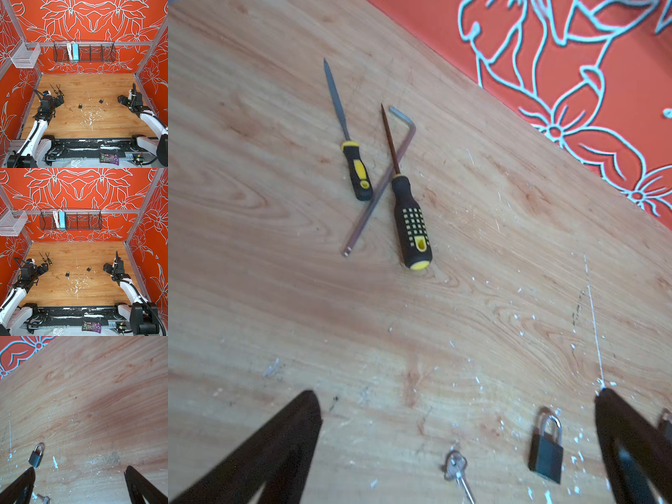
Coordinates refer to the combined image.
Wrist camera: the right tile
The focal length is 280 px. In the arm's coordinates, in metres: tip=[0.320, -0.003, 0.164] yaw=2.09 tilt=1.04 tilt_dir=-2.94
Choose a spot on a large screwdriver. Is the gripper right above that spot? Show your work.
Large screwdriver: pixel (411, 221)
Going straight down, the gripper lands at: (355, 406)
Gap right in the picture ~ 0.025 m
Gap up in the picture ~ 0.145 m
Picture right, in the arm's axes = (cos(yaw), sin(yaw)) = (cos(2.09), sin(2.09)) = (-0.496, 0.868)
Picture up, in the arm's axes = (-sin(yaw), cos(yaw)) = (-0.868, -0.496)
Move = gap right * picture right + gap up * picture up = 0.025 * (-0.496, 0.868) + 0.145 * (-0.868, -0.496) = (-0.138, -0.050) m
Target = tip + move = (0.320, -0.003) + (-0.138, -0.050) = (0.182, -0.053) m
Distance to move = sqrt((-0.138)**2 + (-0.050)**2) = 0.147 m
Lined up (within 0.02 m)? 0.147 >= 0.02, so no
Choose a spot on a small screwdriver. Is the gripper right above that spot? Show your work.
Small screwdriver: pixel (355, 171)
Going straight down, the gripper lands at: (355, 406)
Gap right in the picture ~ -0.032 m
Gap up in the picture ~ 0.189 m
Picture right, in the arm's axes = (cos(yaw), sin(yaw)) = (cos(2.09), sin(2.09)) = (-0.496, 0.868)
Picture up, in the arm's axes = (-sin(yaw), cos(yaw)) = (-0.868, -0.496)
Move = gap right * picture right + gap up * picture up = -0.032 * (-0.496, 0.868) + 0.189 * (-0.868, -0.496) = (-0.148, -0.122) m
Target = tip + move = (0.320, -0.003) + (-0.148, -0.122) = (0.172, -0.125) m
Distance to move = sqrt((-0.148)**2 + (-0.122)**2) = 0.192 m
Lined up (within 0.02 m)? 0.192 >= 0.02, so no
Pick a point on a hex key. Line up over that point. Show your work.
Hex key: pixel (382, 186)
Going straight down, the gripper lands at: (355, 406)
Gap right in the picture ~ -0.003 m
Gap up in the picture ~ 0.188 m
Picture right, in the arm's axes = (cos(yaw), sin(yaw)) = (cos(2.09), sin(2.09)) = (-0.496, 0.868)
Picture up, in the arm's axes = (-sin(yaw), cos(yaw)) = (-0.868, -0.496)
Move = gap right * picture right + gap up * picture up = -0.003 * (-0.496, 0.868) + 0.188 * (-0.868, -0.496) = (-0.162, -0.096) m
Target = tip + move = (0.320, -0.003) + (-0.162, -0.096) = (0.158, -0.099) m
Distance to move = sqrt((-0.162)**2 + (-0.096)**2) = 0.188 m
Lined up to begin with (within 0.02 m)? 0.188 >= 0.02, so no
